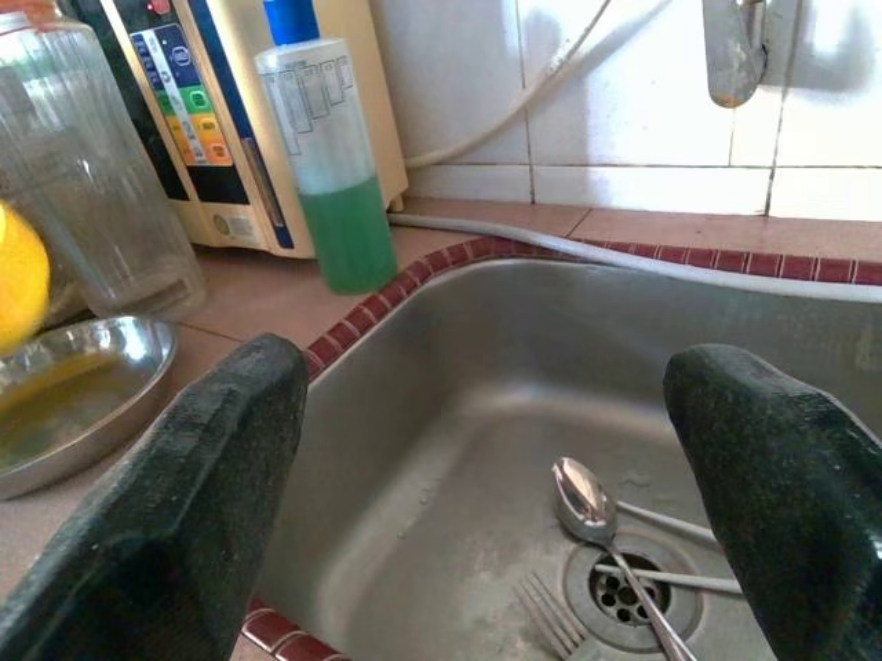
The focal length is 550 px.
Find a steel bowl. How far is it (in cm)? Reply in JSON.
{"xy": [80, 391], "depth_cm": 37.0}
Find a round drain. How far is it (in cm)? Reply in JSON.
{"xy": [608, 606], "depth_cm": 35.3}
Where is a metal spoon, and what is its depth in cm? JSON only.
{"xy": [586, 510], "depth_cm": 39.7}
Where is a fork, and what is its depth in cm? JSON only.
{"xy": [556, 620], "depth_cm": 35.1}
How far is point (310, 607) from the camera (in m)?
0.369
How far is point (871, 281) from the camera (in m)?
0.328
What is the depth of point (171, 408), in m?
0.070
